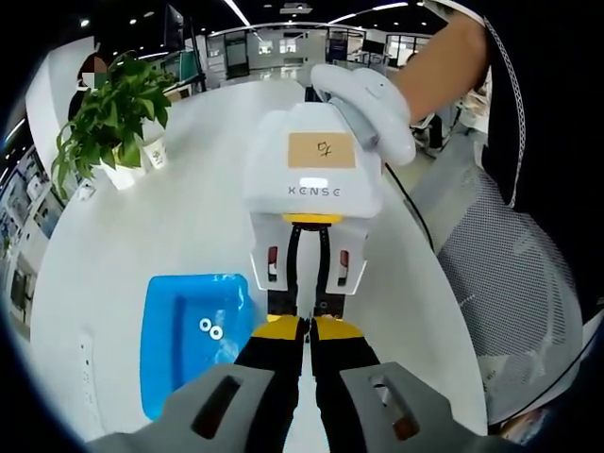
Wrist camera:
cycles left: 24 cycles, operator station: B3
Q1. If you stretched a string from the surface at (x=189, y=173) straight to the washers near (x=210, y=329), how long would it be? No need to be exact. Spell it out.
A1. fourteen inches

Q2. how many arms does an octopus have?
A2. An octopus has eight arms.

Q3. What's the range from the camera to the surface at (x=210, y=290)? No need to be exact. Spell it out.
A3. eight inches

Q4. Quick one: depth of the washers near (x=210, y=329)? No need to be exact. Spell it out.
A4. seven inches

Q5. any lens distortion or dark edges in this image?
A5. Yes, fisheye distortion with dark corners

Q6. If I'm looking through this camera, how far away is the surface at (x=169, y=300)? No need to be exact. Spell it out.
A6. eight inches

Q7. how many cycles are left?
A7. 24 cycles

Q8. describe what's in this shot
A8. A hand holds a white KENSE gripper device over a white table with a blue tray and a potted plant, in an office-like room.

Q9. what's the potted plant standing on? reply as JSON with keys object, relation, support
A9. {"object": "potted plant", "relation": "on", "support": "white table"}

